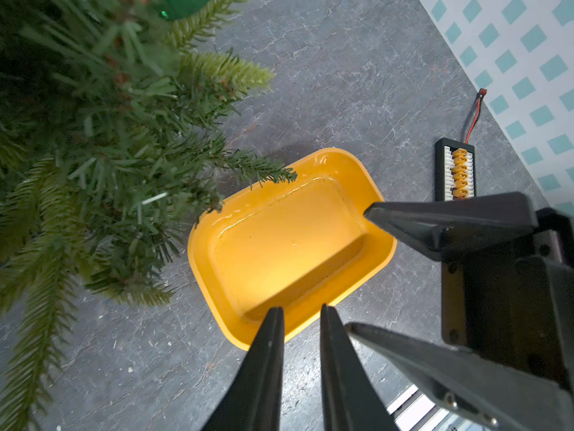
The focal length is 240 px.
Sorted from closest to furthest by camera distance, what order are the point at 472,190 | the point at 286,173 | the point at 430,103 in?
the point at 286,173 → the point at 472,190 → the point at 430,103

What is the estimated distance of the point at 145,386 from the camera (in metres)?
0.29

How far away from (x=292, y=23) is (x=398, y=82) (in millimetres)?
232

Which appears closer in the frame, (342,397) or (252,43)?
(342,397)

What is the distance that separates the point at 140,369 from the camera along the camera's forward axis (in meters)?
0.29

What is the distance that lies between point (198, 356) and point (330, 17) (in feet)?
1.95

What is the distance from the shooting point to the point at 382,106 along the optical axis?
439 mm

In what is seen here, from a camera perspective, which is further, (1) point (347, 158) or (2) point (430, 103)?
(2) point (430, 103)

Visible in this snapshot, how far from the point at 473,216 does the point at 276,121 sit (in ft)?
1.10

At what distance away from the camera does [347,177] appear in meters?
0.36

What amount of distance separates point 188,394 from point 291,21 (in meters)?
0.58

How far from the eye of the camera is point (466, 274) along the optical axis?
0.14m

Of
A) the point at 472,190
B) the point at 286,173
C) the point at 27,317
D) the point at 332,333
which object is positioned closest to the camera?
the point at 332,333

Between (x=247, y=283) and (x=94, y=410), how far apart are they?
199 millimetres

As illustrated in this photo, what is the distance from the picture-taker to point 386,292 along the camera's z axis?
0.36 m

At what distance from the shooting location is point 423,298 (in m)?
0.36

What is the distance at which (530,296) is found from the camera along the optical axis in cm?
10.4

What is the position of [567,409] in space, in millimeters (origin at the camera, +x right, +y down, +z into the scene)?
(97, 63, 80)

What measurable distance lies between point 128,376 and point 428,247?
34.0 centimetres

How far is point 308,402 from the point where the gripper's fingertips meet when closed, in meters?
0.27

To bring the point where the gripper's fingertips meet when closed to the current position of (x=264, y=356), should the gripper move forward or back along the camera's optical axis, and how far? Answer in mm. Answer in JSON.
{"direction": "back", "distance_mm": 25}

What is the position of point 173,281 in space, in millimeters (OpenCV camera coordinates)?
(-143, 78, 317)

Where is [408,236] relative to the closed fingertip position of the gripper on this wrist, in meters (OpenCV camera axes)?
(0.065, -0.037, 0.038)

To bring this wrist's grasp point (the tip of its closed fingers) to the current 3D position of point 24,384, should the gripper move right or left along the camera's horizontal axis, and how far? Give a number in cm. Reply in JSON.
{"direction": "left", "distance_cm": 13.1}

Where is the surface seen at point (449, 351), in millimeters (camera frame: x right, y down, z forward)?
(62, 48, 89)

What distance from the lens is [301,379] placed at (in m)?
0.31
